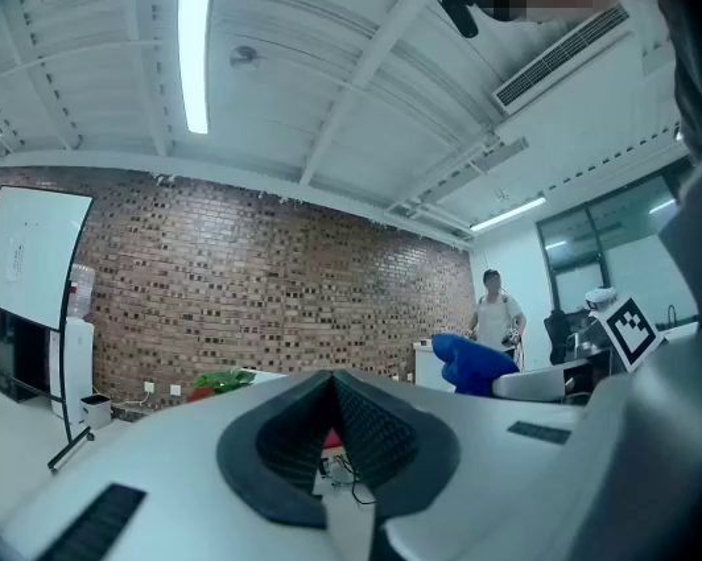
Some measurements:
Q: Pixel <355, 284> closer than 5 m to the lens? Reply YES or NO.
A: YES
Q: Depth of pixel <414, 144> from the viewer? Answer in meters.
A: Looks like 2.112 m.
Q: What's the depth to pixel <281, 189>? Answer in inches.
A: I'd estimate 90.7 in.
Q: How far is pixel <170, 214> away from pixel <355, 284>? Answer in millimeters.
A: They're about 2319 mm apart.
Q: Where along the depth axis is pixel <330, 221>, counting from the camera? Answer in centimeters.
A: About 257.1 cm from the camera.
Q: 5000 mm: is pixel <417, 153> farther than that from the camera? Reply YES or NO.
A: NO
